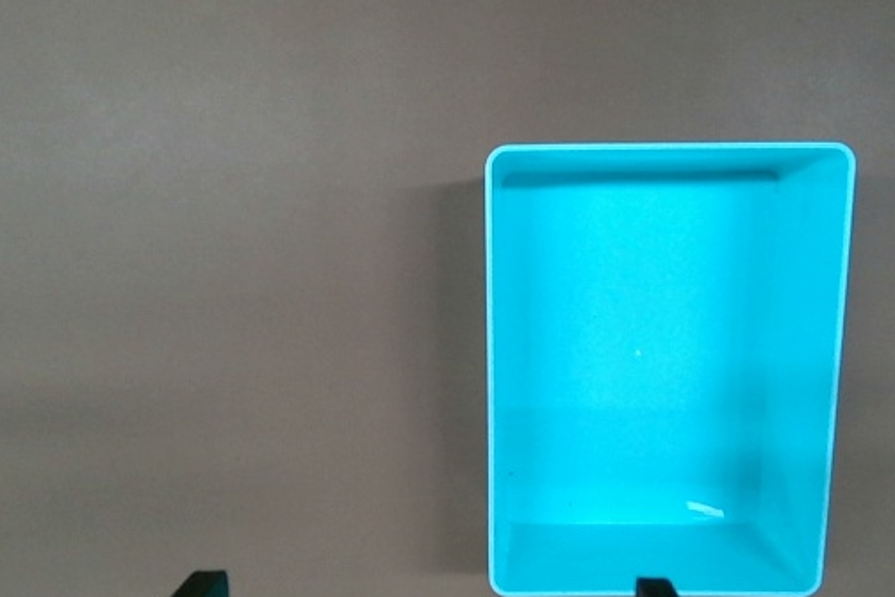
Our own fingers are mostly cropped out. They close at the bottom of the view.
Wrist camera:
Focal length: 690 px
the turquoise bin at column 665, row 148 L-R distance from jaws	right 128 mm
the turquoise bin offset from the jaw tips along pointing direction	288 mm
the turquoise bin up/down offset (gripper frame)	up 147 mm
